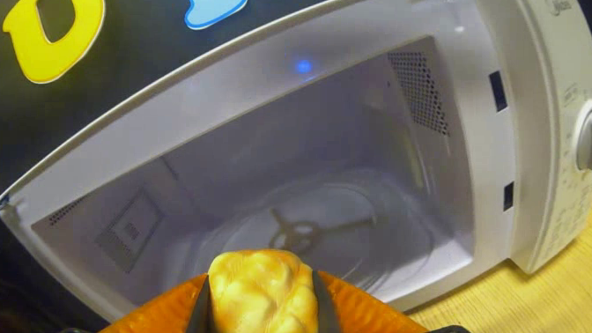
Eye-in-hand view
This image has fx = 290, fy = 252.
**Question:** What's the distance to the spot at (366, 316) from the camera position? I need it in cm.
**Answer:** 9.3 cm

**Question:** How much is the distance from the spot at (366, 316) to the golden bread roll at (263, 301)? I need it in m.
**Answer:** 0.044 m

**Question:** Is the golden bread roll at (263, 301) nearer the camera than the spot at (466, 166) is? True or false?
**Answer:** true

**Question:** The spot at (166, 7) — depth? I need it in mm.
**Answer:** 365 mm

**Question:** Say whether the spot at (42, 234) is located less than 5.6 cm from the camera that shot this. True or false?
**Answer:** false

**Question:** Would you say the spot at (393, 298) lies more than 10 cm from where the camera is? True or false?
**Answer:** true

